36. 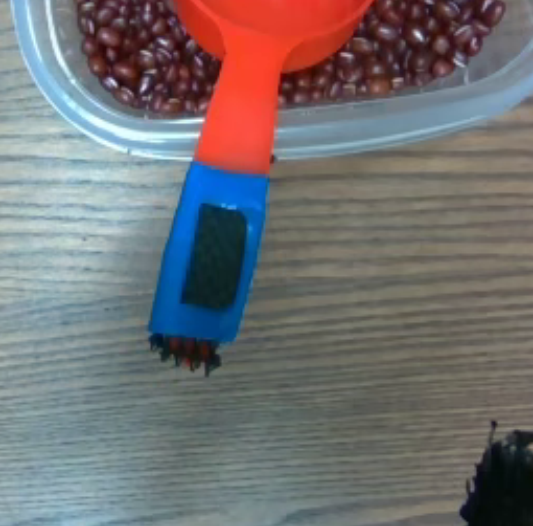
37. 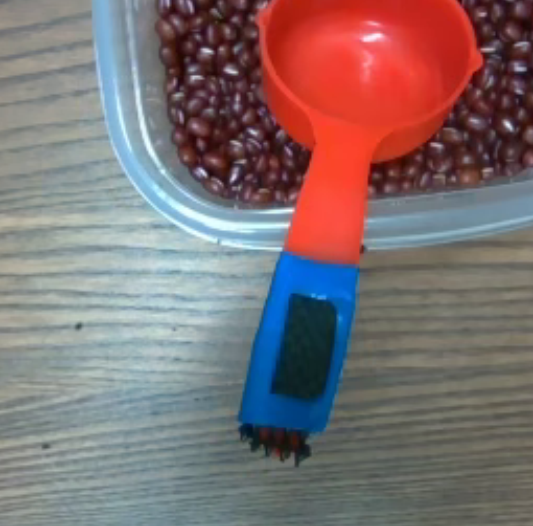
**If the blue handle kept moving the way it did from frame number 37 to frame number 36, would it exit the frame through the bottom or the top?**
The top

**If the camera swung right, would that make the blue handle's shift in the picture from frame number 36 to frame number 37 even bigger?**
No

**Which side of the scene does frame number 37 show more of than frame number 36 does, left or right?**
Left

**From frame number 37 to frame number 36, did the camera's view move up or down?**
Down

